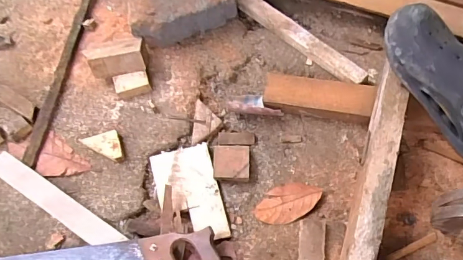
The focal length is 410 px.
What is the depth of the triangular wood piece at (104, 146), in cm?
71.2
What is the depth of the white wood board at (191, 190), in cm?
69.1
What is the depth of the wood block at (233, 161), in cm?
70.6
